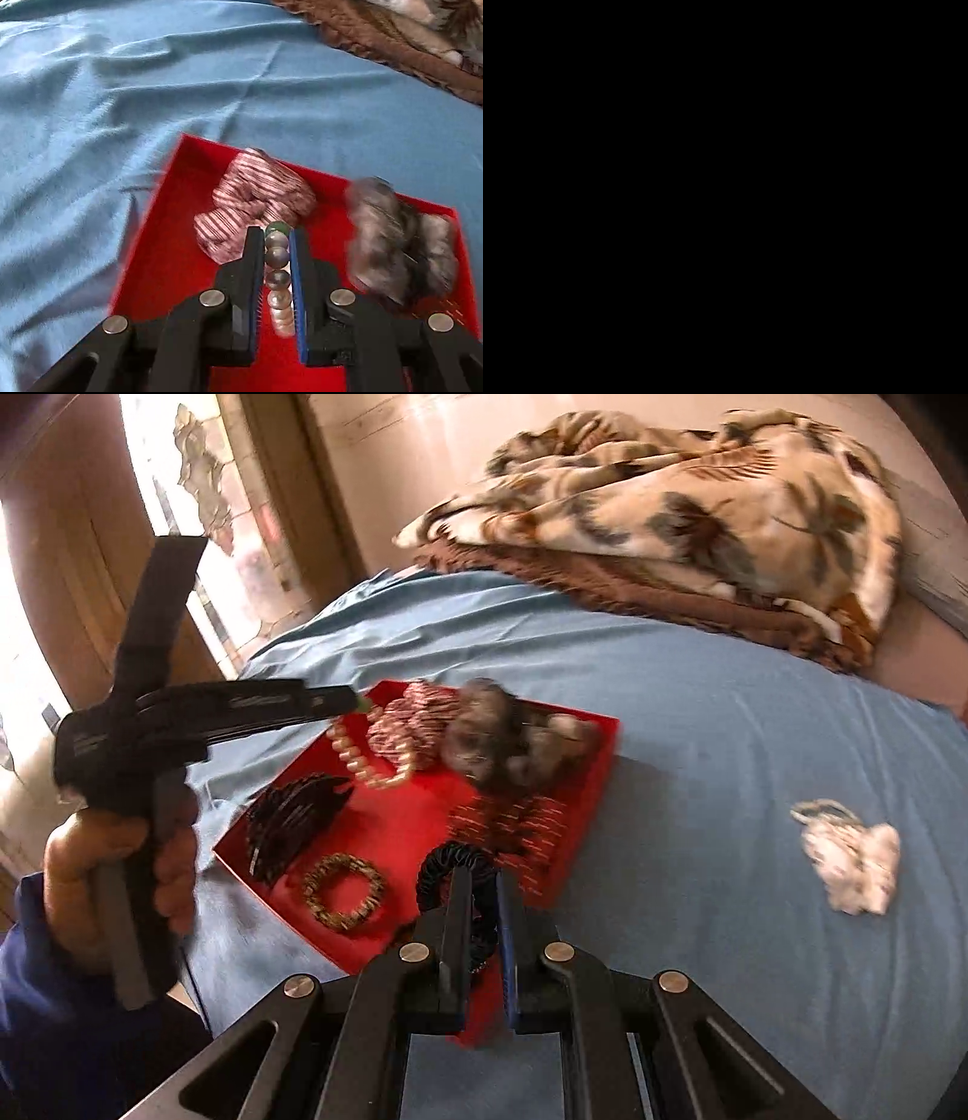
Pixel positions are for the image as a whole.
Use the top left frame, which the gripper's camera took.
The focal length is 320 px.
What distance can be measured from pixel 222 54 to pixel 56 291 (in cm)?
30.7

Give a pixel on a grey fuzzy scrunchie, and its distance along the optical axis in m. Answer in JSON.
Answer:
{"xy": [398, 241], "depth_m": 0.179}

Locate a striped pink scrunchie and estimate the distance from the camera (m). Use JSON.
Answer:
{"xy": [254, 199], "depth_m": 0.206}

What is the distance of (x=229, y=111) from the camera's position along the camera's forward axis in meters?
0.288

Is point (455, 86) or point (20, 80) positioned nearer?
point (20, 80)

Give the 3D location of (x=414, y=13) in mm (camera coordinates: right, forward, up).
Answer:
(240, 340, 253)

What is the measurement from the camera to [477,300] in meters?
0.217

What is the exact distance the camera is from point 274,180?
0.206m

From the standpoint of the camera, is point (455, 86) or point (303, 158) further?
point (455, 86)

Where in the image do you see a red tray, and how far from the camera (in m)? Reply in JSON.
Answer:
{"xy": [157, 262], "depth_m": 0.190}

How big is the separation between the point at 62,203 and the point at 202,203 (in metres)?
0.107

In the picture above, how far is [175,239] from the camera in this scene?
0.204 meters

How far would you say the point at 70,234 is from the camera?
0.191 m

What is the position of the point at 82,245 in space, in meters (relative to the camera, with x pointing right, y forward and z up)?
(-0.106, 0.190, -0.036)

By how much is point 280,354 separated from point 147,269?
94 mm

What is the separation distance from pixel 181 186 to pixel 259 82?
6.24 inches

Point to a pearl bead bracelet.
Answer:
(278, 284)

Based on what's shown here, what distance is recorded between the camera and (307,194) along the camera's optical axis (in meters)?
0.217

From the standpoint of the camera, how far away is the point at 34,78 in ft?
0.809

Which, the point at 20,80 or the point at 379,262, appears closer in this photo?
the point at 379,262

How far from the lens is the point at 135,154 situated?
0.242 metres
